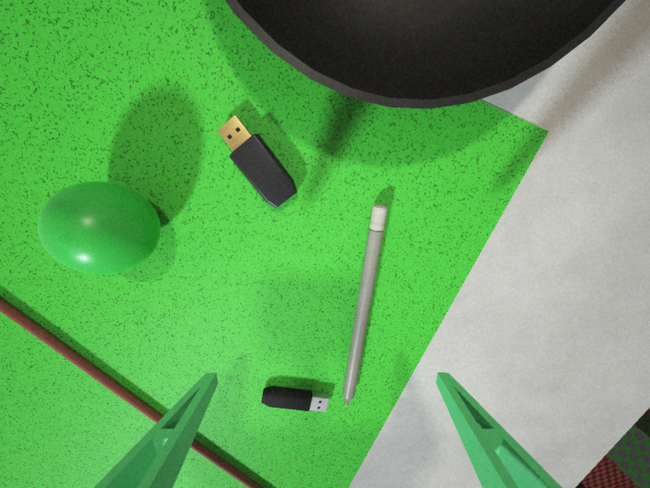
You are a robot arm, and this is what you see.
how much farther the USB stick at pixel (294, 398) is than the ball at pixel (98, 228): 6.9 cm
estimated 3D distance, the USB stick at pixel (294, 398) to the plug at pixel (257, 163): 15.0 cm
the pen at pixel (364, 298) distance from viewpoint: 15.1 cm
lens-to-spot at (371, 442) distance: 19.7 cm
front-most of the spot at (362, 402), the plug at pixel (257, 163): the plug at pixel (257, 163)
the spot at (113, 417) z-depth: 18.1 cm
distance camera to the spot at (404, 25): 11.6 cm
